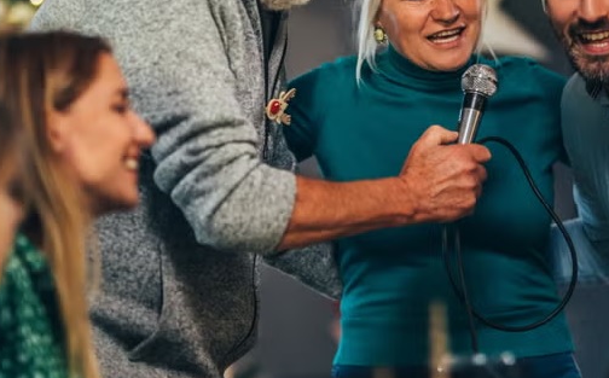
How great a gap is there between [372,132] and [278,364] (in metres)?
2.52

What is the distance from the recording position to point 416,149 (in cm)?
219

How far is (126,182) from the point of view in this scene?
176cm

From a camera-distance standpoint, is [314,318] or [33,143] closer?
[33,143]

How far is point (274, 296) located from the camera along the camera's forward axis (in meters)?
4.90

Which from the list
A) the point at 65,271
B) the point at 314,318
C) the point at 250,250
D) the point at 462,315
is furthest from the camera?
the point at 314,318

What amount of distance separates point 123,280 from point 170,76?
0.30 metres

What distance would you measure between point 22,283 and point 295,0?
787 mm

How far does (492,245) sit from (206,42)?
66cm

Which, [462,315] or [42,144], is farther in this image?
[462,315]

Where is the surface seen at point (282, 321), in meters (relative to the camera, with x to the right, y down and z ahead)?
(-0.07, 0.43, 4.88)

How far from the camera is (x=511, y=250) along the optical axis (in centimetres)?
241

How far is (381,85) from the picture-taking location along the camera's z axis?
8.08ft

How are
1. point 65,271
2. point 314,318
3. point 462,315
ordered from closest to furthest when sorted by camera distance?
point 65,271, point 462,315, point 314,318

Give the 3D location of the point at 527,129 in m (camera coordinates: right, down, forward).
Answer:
(0.36, -0.10, 2.43)

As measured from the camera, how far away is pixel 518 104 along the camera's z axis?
2446 mm

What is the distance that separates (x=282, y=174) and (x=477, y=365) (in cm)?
54

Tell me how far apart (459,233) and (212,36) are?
0.60 metres

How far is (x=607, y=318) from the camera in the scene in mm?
3191

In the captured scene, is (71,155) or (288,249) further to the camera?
(288,249)

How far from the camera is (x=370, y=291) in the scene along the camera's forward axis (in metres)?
2.42

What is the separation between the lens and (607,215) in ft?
7.94

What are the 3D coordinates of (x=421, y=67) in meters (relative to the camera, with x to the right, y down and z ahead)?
(0.19, -0.20, 2.44)
